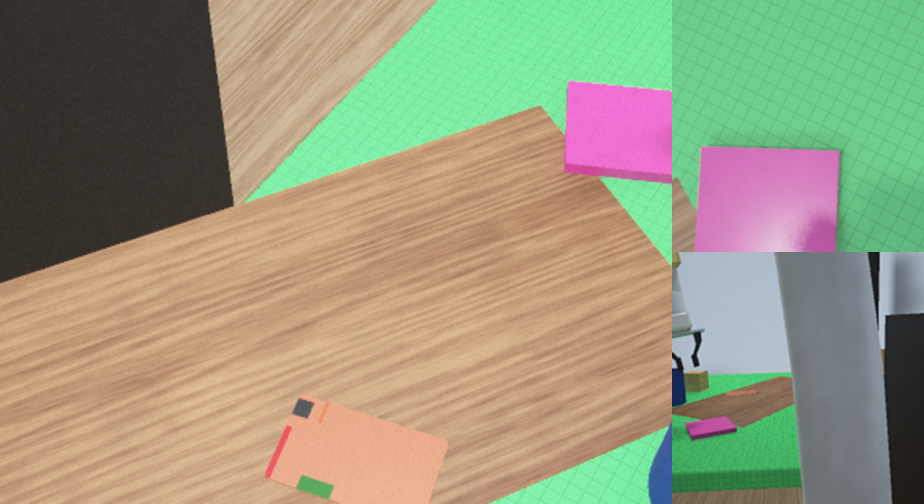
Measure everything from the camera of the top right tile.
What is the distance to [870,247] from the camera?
0.273 metres

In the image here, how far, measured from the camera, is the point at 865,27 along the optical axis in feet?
0.953

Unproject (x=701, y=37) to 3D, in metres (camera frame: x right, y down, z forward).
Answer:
(-0.059, -0.054, 0.306)

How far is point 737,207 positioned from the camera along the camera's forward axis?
279 millimetres

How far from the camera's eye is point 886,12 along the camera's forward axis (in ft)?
0.950

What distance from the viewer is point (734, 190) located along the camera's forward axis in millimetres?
280

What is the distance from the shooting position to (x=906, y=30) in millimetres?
287

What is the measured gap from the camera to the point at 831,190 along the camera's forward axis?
27.2 cm

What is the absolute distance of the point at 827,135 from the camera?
0.936 ft

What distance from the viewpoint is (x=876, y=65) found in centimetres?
28.6
